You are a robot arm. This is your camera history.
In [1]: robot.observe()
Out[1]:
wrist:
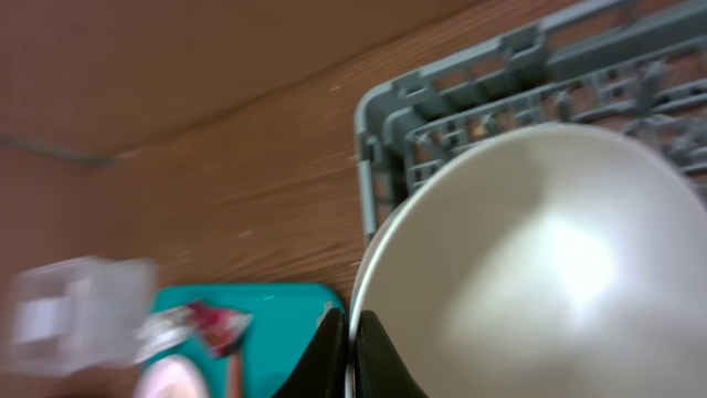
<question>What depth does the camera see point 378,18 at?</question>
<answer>about 41.8 centimetres</answer>
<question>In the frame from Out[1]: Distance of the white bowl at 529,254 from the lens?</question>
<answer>about 11.4 centimetres</answer>
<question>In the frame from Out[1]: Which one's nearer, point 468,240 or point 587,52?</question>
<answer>point 468,240</answer>
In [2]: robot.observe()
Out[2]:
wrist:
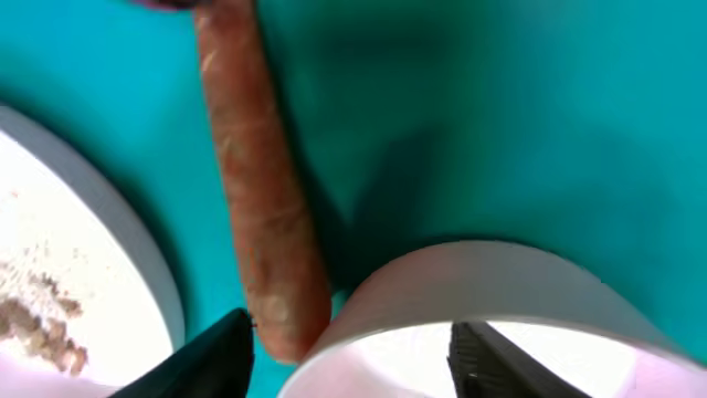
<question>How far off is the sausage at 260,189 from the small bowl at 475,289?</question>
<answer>about 6.1 centimetres</answer>
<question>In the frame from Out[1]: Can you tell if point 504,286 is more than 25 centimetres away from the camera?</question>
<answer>no</answer>
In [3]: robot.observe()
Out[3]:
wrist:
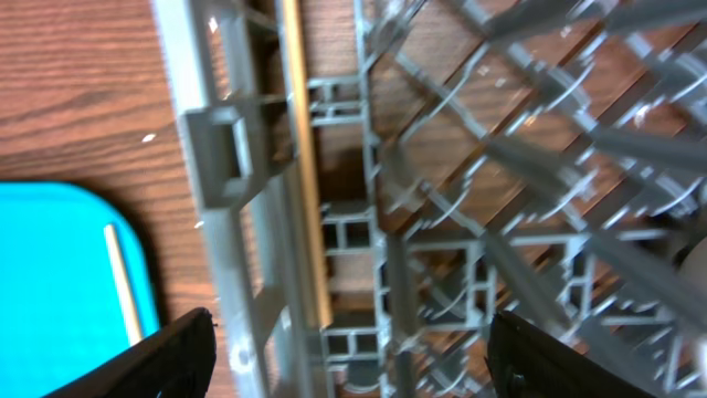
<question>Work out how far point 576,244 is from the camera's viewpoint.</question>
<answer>about 19.1 centimetres</answer>
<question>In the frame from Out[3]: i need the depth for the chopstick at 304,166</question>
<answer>about 17.8 centimetres</answer>
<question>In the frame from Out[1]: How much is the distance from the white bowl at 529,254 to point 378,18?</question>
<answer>about 38.0 centimetres</answer>
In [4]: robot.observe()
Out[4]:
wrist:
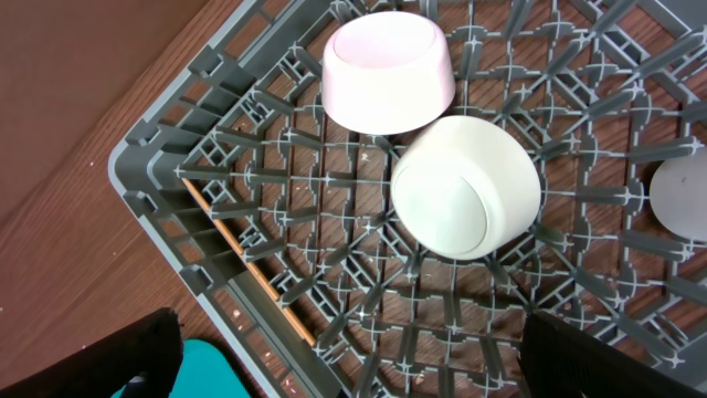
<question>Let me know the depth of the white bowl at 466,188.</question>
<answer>about 24.9 centimetres</answer>
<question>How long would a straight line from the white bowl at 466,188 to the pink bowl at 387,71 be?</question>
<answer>about 10.2 centimetres</answer>
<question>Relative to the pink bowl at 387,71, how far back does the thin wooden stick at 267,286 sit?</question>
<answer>about 13.0 centimetres</answer>
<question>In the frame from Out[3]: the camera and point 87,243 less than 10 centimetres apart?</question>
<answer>no</answer>
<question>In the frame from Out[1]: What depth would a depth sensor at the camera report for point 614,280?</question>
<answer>about 10.8 centimetres</answer>
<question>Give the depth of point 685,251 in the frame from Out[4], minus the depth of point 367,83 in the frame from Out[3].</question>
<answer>9.5 centimetres</answer>
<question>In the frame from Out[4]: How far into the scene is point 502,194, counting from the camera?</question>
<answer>about 24.4 centimetres</answer>
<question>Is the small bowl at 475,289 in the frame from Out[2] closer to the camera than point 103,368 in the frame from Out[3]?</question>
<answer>no</answer>
